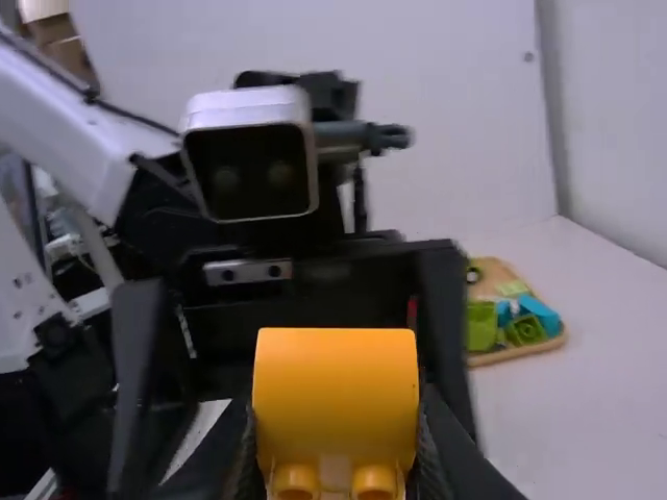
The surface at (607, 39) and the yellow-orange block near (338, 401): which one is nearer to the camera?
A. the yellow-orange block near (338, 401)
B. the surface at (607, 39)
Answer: A. the yellow-orange block near (338, 401)
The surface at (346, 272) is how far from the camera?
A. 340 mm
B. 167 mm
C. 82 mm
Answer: B. 167 mm
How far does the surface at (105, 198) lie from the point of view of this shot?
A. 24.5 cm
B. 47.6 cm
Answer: A. 24.5 cm
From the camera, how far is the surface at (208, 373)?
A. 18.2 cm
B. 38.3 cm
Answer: A. 18.2 cm
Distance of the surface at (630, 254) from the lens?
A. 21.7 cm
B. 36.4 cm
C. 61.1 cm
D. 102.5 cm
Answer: C. 61.1 cm
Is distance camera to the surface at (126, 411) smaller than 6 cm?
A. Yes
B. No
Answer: B. No
